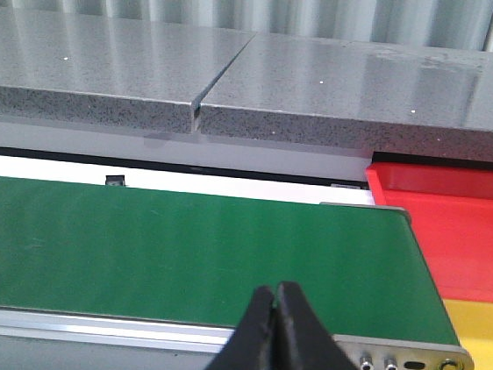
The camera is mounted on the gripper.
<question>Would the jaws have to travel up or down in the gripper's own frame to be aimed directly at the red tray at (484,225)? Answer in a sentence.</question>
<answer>To aim directly at the red tray at (484,225), the end effector must shift, in its own frame, down.</answer>
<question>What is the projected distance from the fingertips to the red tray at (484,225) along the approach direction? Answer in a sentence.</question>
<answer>Counting only the direction the gripper points, the red tray at (484,225) is ahead of the jaw tips by 0.359 meters.</answer>
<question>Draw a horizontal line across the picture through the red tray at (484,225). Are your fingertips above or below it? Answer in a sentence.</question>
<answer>The fingertips appear below the red tray at (484,225) in the picture.</answer>
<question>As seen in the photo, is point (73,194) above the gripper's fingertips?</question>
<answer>Yes.</answer>
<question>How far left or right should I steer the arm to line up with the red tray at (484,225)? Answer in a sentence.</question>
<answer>The left/right gap between the gripper fingers and the red tray at (484,225) measures 0.234 meters right.</answer>
